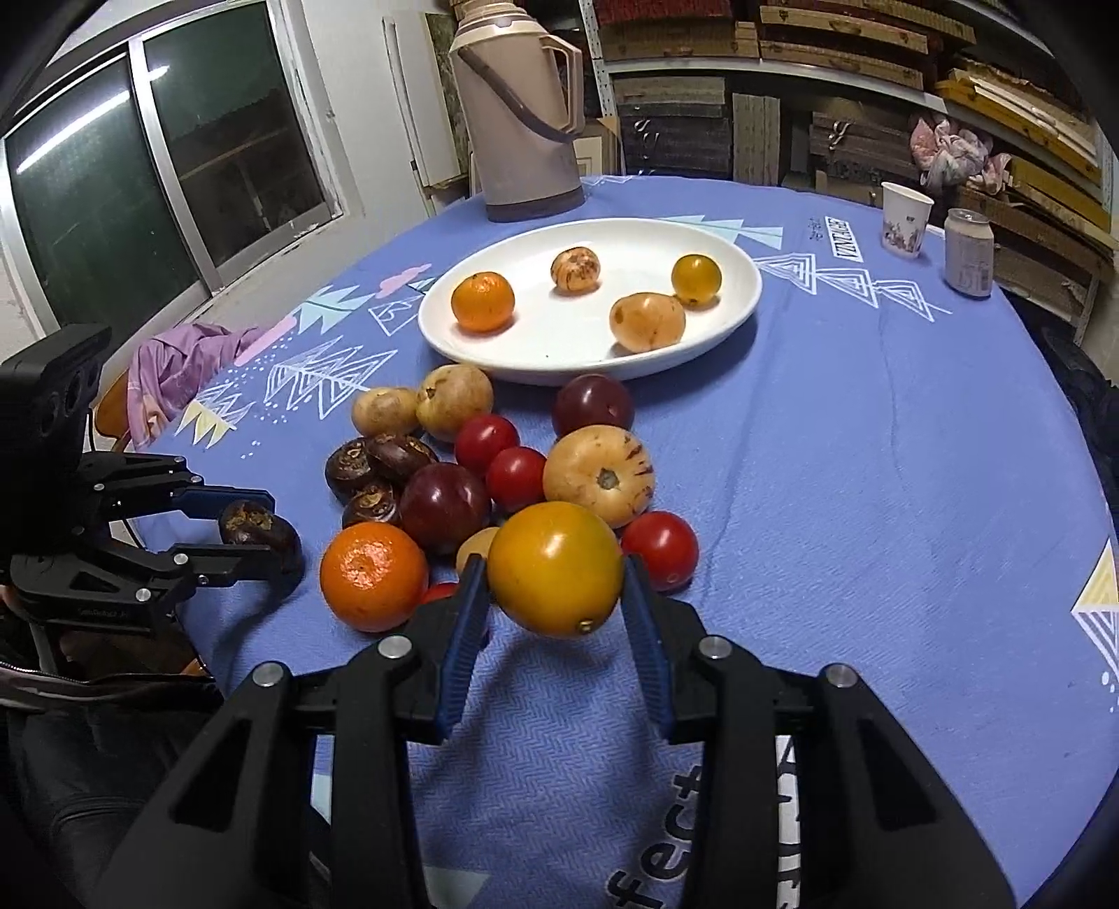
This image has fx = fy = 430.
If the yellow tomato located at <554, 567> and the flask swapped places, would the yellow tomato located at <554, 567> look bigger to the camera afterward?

No.

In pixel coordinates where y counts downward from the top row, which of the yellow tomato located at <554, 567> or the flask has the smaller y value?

The flask.

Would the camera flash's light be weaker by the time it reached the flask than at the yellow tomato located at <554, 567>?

Yes.

